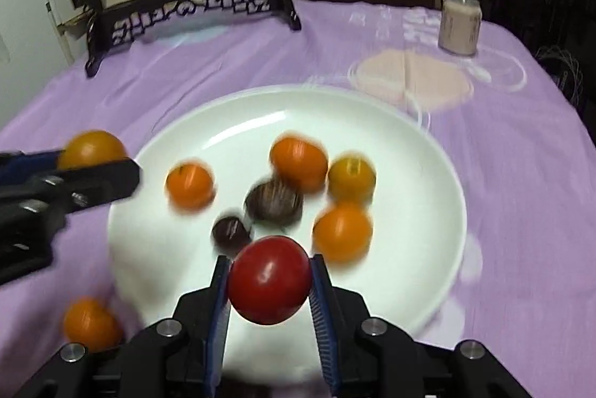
Please work out how wide the red tomato located at (x=269, y=283) is. Reply in plain English.
The true width of the red tomato located at (x=269, y=283) is 2.7 centimetres.

Hey, which is nearer the camera, the purple cloth or the red tomato located at (x=269, y=283)? Reply in plain English.
For the purple cloth versus the red tomato located at (x=269, y=283), closer to the camera is the red tomato.

how far away is the white oval plate from the camera in this shot
Reply in plain English.
The photo places the white oval plate at a depth of 22.6 centimetres.

depth of the small can
Reply in plain English.
Measured from the camera, the small can is 37.3 centimetres away.

